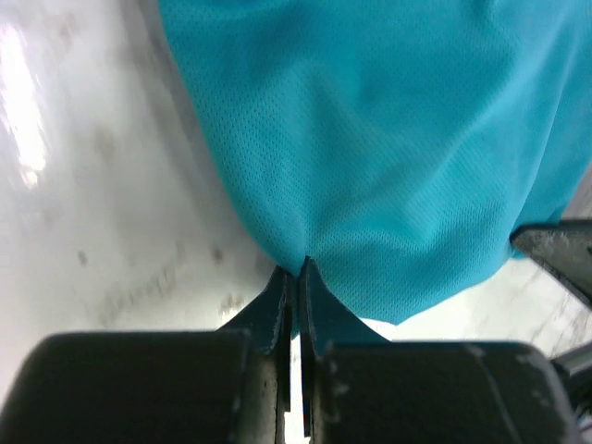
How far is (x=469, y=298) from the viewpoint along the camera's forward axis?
0.764 ft

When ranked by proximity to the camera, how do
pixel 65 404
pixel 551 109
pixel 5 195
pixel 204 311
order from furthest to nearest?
pixel 551 109, pixel 204 311, pixel 5 195, pixel 65 404

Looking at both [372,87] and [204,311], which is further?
[204,311]

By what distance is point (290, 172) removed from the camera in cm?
12.5

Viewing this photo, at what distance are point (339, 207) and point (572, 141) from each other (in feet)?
0.465

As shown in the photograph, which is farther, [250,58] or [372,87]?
[372,87]

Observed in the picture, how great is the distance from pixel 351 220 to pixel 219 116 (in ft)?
0.206

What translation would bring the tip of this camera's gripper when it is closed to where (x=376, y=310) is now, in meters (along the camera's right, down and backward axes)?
(0.034, 0.019, -0.007)

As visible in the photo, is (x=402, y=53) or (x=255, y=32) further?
(x=402, y=53)

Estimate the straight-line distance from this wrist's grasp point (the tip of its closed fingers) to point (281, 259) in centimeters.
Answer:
1.8

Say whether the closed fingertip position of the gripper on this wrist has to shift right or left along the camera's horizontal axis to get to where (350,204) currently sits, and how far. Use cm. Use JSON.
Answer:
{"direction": "right", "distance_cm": 2.0}

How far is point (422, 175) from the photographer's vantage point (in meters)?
0.145

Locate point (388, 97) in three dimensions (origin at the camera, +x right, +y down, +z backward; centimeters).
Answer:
(3.1, -4.5, -13.0)

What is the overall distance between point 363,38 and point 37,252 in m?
0.124

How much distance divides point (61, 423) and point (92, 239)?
0.328 feet

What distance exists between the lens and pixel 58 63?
0.307 feet

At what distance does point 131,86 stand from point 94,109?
0.040 ft

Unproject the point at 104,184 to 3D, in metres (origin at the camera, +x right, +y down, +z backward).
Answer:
(-0.061, -0.012, -0.111)

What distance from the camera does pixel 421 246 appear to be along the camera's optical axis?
6.30 inches

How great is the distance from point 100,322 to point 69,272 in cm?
2.4

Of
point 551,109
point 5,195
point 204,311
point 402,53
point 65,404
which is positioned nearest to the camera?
point 65,404

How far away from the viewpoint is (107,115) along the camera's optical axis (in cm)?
10.3

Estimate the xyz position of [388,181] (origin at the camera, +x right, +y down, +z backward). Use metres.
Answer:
(0.034, -0.016, -0.141)

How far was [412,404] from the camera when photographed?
1.18 inches

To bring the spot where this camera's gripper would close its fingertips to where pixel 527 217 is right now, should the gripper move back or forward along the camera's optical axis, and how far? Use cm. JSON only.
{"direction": "forward", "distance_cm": 5.1}

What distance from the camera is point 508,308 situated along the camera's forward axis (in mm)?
265

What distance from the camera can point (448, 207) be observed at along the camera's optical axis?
161mm
